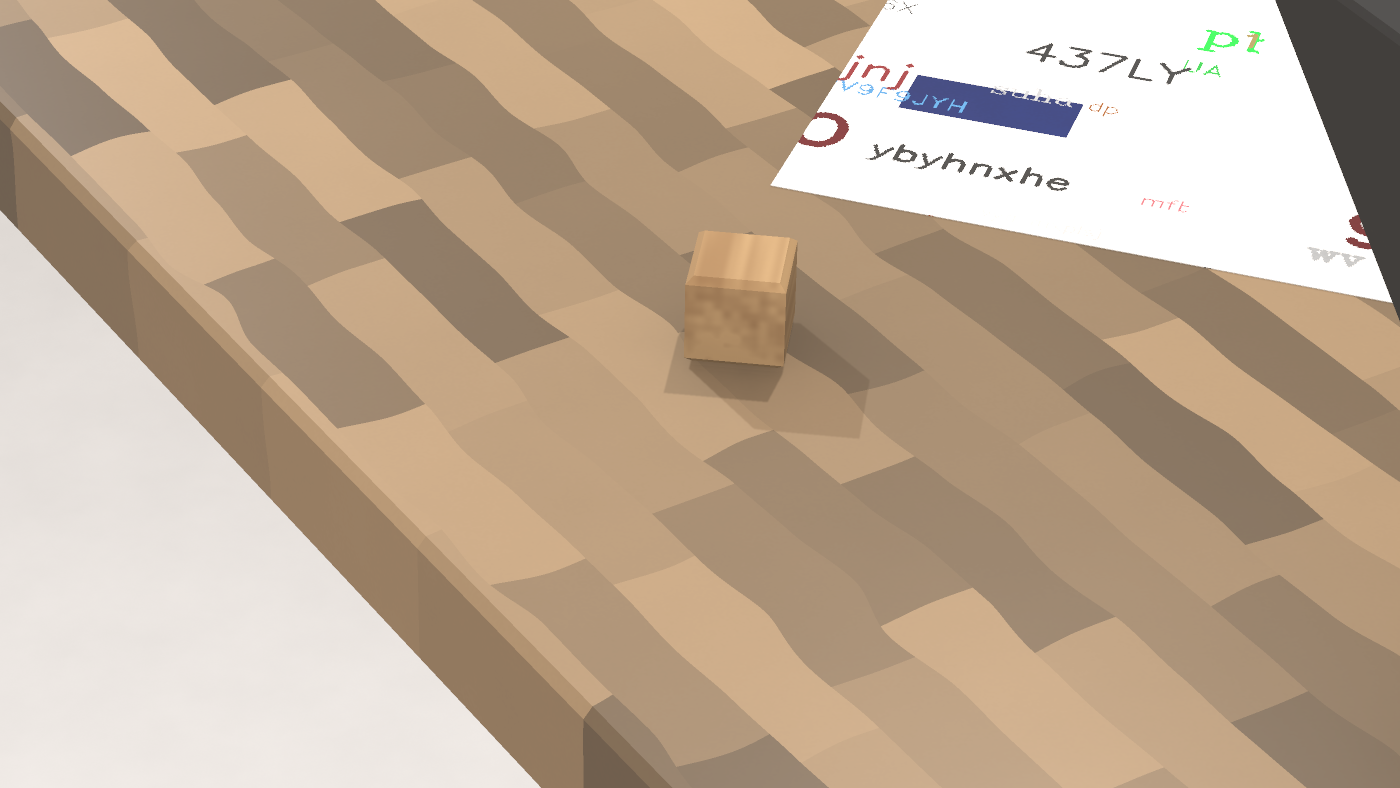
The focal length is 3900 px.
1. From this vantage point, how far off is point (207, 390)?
about 31.3 inches
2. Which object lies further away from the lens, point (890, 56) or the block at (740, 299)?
point (890, 56)
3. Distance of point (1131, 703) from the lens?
about 27.1 inches
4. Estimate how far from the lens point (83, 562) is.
about 85.8 inches
